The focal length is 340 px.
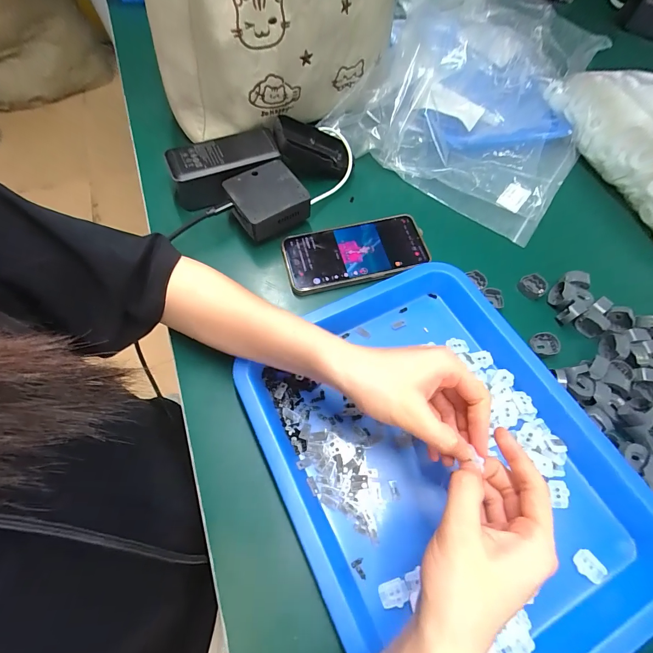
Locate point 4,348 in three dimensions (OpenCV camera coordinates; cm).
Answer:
(-14.2, 1.0, 15.2)

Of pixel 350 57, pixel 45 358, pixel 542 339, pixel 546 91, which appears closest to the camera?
pixel 45 358

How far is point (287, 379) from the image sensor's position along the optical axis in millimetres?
332

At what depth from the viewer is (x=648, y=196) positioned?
440 mm

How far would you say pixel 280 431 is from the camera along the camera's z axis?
31.2 centimetres

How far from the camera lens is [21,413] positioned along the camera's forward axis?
0.154 metres

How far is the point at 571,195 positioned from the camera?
21.61 inches

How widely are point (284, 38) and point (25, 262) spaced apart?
0.341 metres

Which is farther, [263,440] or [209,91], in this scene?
[209,91]

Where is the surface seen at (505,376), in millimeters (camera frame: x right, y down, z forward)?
(175, 49, 337)

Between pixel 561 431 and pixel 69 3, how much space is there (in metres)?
2.295

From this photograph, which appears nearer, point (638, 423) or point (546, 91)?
point (638, 423)

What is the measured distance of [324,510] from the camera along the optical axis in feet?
0.949

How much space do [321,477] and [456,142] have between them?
0.464 m

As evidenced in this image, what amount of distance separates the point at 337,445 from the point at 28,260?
261 millimetres

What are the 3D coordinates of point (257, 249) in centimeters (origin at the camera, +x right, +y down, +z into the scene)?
(-8.3, -9.2, 41.3)

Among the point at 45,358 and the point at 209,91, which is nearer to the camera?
the point at 45,358

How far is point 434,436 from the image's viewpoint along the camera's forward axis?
0.754ft

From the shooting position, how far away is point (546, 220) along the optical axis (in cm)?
58.9

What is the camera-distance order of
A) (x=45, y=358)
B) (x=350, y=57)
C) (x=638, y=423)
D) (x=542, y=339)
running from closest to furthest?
1. (x=45, y=358)
2. (x=638, y=423)
3. (x=542, y=339)
4. (x=350, y=57)

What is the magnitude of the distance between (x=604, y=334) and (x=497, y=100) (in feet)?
1.324

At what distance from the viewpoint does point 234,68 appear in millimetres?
374

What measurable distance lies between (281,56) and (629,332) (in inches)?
19.00
